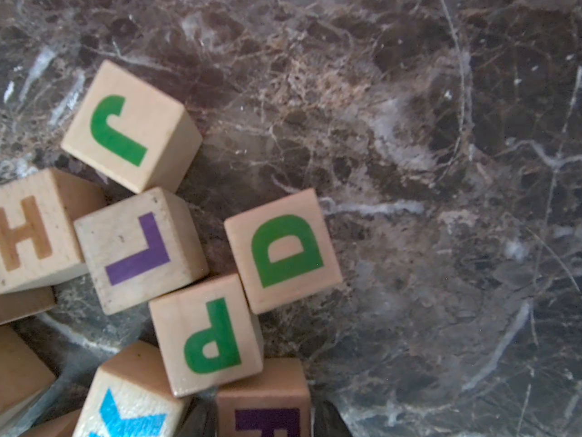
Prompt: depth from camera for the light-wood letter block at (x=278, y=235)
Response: 94 mm

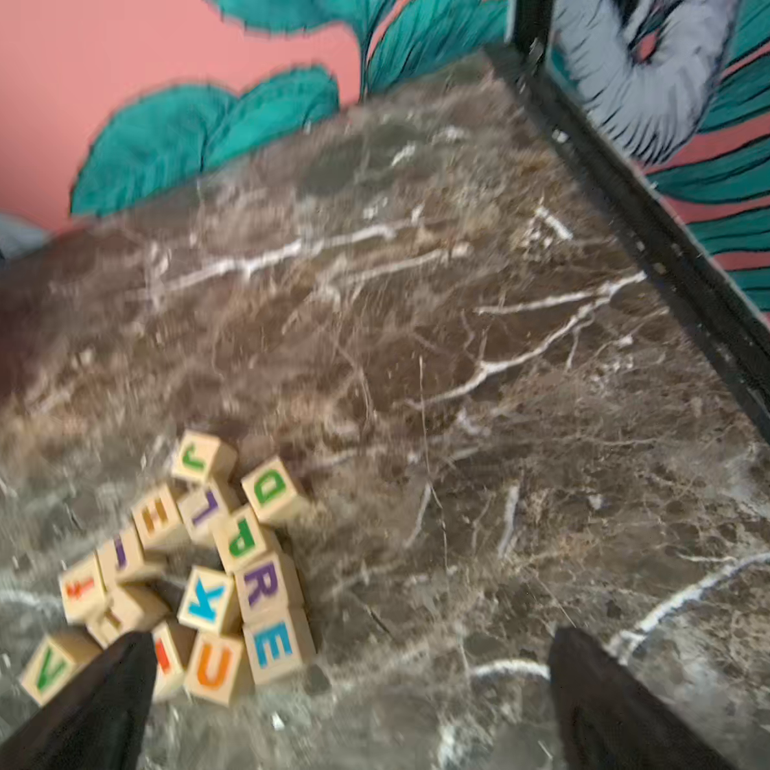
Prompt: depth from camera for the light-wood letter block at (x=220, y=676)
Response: 247 mm

